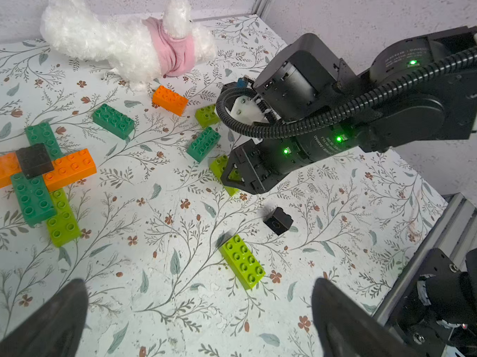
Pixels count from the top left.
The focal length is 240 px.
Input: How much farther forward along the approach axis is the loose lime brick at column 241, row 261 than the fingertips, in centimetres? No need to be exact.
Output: ~17 cm.
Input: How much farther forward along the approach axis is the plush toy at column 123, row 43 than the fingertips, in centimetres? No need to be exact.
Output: ~37 cm.
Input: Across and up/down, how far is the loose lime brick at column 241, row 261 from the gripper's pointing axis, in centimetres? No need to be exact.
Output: Right 5 cm, then down 19 cm.
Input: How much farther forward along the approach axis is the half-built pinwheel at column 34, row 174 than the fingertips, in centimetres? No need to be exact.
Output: ~20 cm.
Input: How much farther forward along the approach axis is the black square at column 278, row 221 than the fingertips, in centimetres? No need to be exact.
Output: ~23 cm.
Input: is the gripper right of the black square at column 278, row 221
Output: No.
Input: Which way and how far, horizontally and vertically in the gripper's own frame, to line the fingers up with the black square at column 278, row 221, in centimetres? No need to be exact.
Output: Right 12 cm, then down 17 cm.
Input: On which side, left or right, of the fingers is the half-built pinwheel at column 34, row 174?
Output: Left.
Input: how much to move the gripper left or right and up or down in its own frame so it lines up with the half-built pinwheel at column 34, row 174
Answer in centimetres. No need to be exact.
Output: Left 22 cm, then down 7 cm.
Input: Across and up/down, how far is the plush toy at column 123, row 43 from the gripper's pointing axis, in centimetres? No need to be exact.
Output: Left 13 cm, then up 7 cm.
